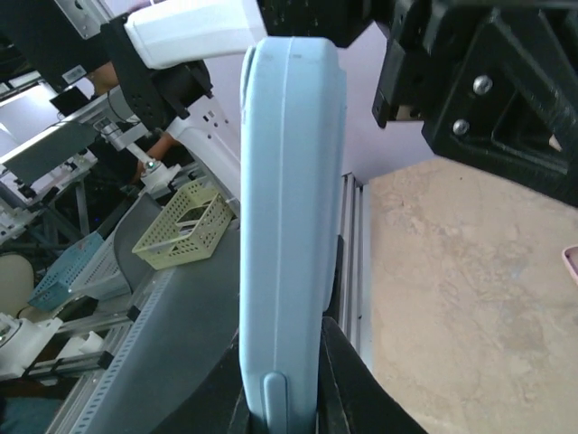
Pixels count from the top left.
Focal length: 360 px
Assess if pixel <303, 297> is at a larger distance from the camera than pixel <158, 146>. Answer: no
Assess if pixel <108, 285> is at a larger distance from the camera than pixel <103, 181>. Answer: no
Assess if pixel <117, 331> is at a larger distance from the camera than pixel <557, 222>. Answer: yes
Guess how far pixel <246, 370> is from the lens. Measure in cm. A rough figure will do. Tell me briefly. Answer: Around 5 centimeters.
